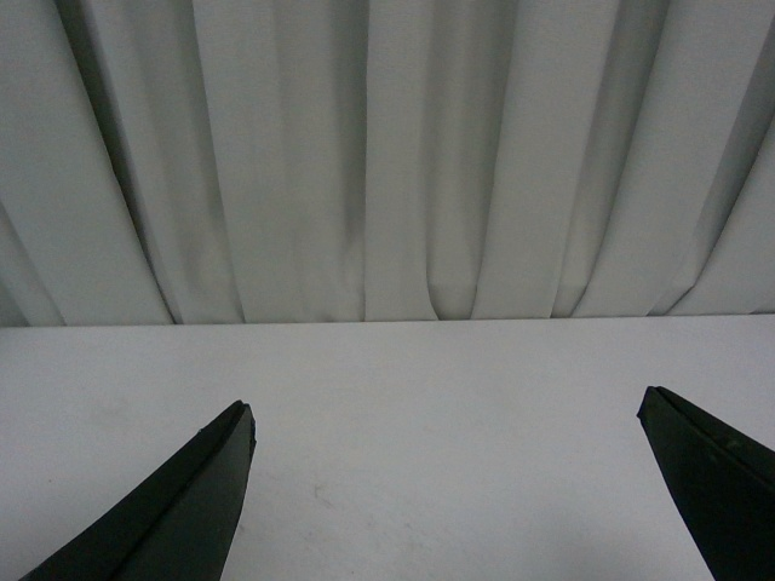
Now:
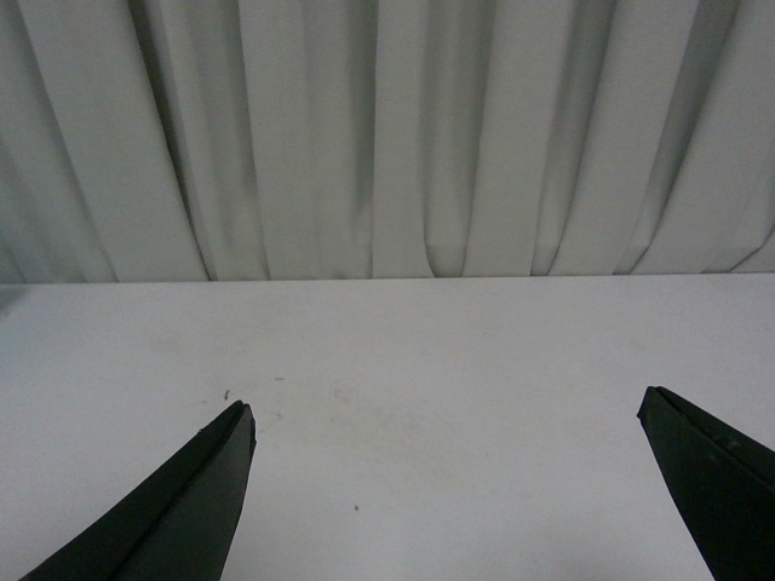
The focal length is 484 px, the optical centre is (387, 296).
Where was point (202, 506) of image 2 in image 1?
on the gripper
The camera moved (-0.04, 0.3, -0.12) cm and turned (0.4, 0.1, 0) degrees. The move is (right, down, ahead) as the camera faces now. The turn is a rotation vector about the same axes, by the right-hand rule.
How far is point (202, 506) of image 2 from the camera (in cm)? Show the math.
Match in image 1: it moves with the camera, so can't triangulate
Depth ≈ 7.8 cm
